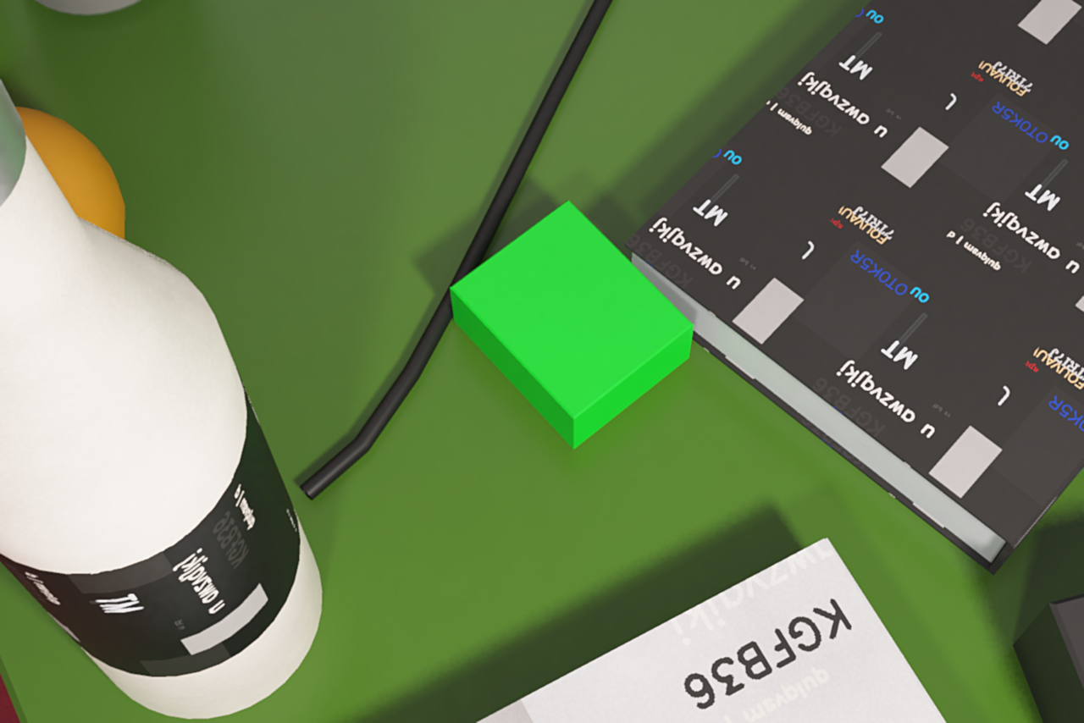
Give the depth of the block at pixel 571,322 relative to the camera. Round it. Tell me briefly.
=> Maybe 18 inches.
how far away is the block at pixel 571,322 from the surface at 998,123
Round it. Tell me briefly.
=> About 5 inches, straight-line.
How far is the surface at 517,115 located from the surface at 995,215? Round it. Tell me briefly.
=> That's roughly 6 inches.
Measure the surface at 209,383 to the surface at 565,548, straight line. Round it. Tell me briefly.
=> It's about 6 inches.
